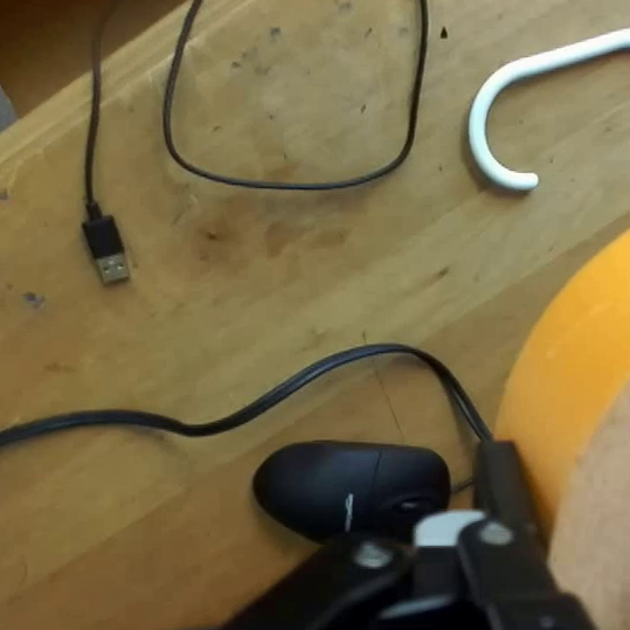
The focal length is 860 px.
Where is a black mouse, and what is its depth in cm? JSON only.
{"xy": [337, 485], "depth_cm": 45.0}
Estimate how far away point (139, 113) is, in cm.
39.3
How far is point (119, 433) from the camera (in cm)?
45.1
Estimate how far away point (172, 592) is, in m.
0.49
